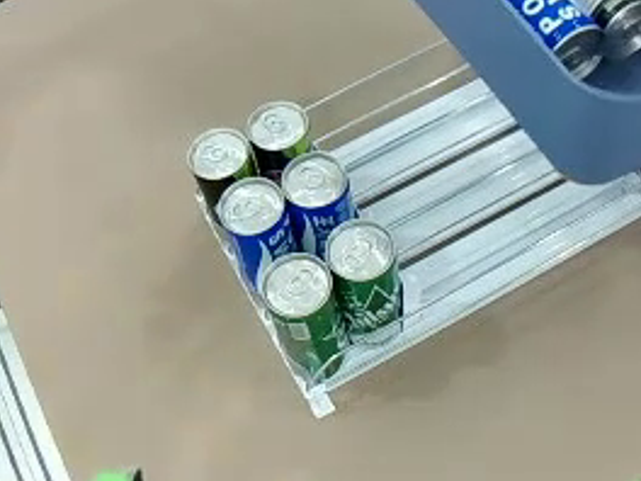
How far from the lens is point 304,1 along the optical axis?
97.0 centimetres

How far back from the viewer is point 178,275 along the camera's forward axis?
2.663 feet

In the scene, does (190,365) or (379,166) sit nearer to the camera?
(190,365)

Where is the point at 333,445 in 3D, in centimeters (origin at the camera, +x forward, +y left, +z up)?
(71.2, -1.0, -17.0)

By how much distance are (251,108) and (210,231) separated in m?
0.151

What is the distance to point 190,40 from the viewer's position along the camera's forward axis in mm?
963

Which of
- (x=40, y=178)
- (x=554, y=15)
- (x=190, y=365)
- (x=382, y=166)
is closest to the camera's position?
(x=554, y=15)

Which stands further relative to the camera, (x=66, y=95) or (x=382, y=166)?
(x=66, y=95)

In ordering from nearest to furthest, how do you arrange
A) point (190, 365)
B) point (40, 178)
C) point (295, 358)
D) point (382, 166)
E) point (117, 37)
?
1. point (295, 358)
2. point (190, 365)
3. point (382, 166)
4. point (40, 178)
5. point (117, 37)

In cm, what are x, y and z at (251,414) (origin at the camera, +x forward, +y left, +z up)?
(73.4, 6.0, -14.8)

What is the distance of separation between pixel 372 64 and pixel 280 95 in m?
0.103

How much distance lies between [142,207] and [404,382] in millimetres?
318

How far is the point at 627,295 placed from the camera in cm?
74.2

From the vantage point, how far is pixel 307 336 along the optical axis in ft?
2.119

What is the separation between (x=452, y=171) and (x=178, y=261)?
10.78 inches

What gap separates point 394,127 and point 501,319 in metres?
0.226

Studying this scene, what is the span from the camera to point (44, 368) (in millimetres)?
782

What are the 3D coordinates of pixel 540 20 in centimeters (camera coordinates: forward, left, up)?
(58.1, -15.2, 15.3)

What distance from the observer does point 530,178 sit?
809mm

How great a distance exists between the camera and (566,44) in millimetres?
580

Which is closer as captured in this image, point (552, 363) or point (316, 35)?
point (552, 363)

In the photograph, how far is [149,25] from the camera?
983mm

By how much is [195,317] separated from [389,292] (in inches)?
8.32
